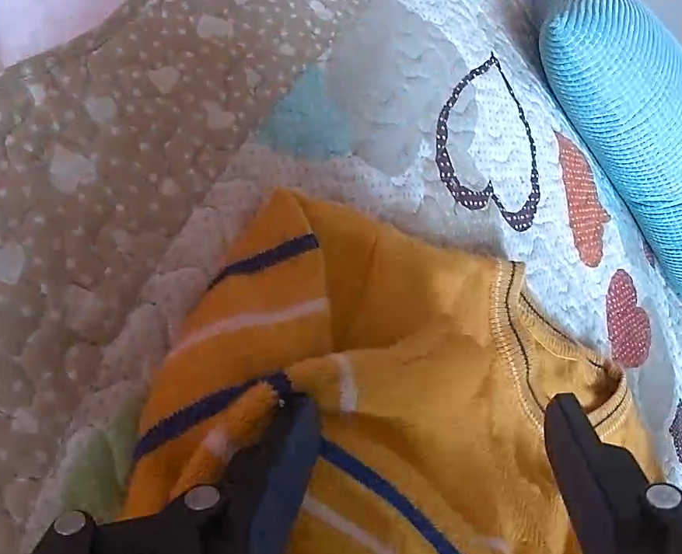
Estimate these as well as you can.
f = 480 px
| distant one of the folded sleeve at column 253, row 301, the collar at column 560, row 347 | the collar |
| d(the small yellow sweater at column 431, row 543, pixel column 380, row 114) | 8.0 inches |
| the turquoise cushion at column 641, row 122 range from camera | 12.9 inches |
| farther object (the quilted bedspread at column 50, row 223 | pixel column 247, row 524) | the quilted bedspread at column 50, row 223 |
| further back: pixel column 497, row 151 or the small yellow sweater at column 431, row 543 | pixel column 497, row 151 |
| distance camera to pixel column 380, row 114 | 9.5 inches |
| depth reading for pixel column 473, row 414 | 6.6 inches |
| larger camera distance pixel column 103, row 131 or pixel column 379, row 55 | pixel column 379, row 55 |
